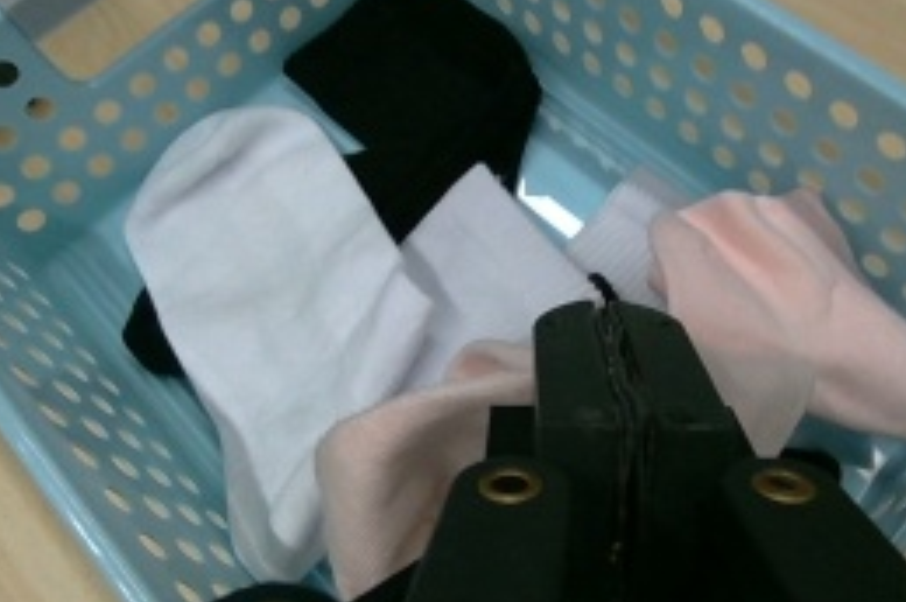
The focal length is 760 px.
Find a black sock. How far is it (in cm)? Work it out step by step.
Pixel: (428, 82)
Endpoints: (358, 135), (512, 38)
Size in the image = sqrt((512 - 358)^2 + (135 - 38)^2) = 182 px
Physical size: about 7.0 cm
Depth = focal length * physical size / size in the image = 760 * 7.0 / 182 = 29.2 cm
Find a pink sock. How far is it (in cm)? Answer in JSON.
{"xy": [788, 292], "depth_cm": 21.4}
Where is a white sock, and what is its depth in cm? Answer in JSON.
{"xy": [264, 278], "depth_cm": 25.8}
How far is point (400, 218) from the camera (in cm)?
26.3
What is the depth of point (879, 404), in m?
0.21
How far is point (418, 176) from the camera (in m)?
0.27
